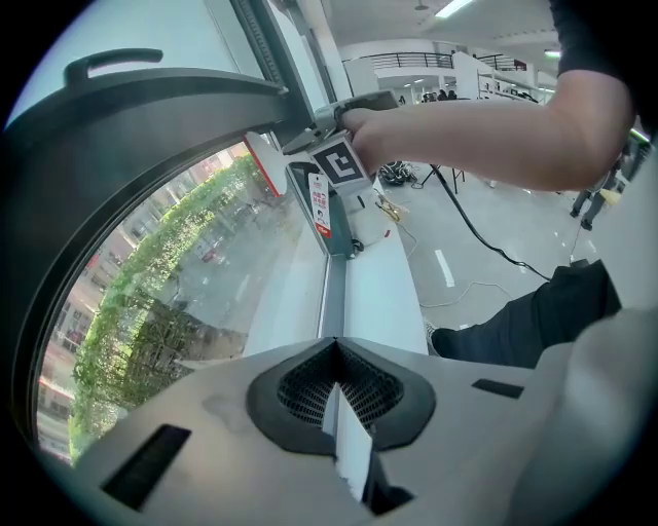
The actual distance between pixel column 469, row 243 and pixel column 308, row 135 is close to 146.3 centimetres.
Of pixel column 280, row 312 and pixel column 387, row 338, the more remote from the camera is pixel column 280, row 312.
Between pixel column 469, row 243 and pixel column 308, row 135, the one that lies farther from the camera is pixel column 469, row 243.
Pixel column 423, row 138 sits 10.9 centimetres from the camera.
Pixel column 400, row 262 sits 68.4 centimetres from the camera.
